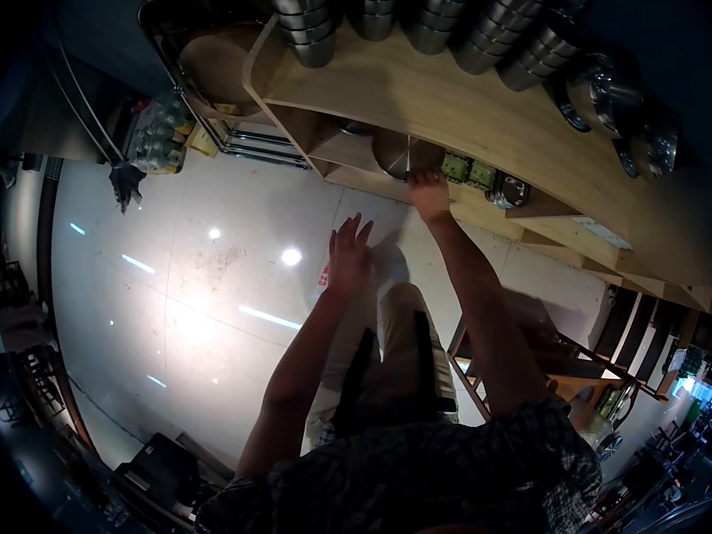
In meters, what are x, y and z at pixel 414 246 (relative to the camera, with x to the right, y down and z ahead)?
(0.249, -0.087, 1.143)

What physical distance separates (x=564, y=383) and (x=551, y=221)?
52.3 centimetres

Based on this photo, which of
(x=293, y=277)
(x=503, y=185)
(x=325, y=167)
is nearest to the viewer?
(x=503, y=185)

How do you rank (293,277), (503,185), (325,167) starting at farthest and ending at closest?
(293,277), (325,167), (503,185)

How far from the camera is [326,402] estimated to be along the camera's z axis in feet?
1.636

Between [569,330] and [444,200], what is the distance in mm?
1382

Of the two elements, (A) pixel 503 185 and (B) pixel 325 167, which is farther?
(B) pixel 325 167

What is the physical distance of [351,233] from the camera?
1.616 feet

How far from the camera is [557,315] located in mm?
1184

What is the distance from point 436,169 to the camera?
1.845ft

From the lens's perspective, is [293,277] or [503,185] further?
[293,277]

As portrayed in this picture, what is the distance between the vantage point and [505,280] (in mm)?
1145

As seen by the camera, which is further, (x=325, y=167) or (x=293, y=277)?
(x=293, y=277)

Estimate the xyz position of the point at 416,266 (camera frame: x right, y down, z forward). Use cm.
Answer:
(25.4, 0.0, 112.9)

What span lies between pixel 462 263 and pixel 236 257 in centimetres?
105.6

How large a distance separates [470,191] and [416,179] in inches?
8.80

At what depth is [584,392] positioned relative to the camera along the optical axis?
602 millimetres

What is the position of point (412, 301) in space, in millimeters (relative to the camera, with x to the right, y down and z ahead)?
(153, 96, 730)

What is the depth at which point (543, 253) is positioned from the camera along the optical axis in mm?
1141

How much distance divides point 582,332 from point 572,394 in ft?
3.310

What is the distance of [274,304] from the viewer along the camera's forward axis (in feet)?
4.078

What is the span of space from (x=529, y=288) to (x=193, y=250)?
1675 mm

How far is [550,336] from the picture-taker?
1.167 m
